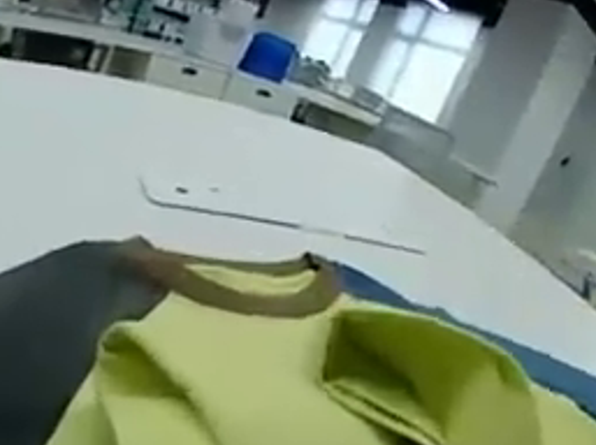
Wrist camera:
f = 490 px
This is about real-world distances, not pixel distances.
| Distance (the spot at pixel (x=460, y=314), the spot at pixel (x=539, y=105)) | 4498 mm |
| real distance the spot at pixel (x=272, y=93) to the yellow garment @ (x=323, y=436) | 2477 mm |
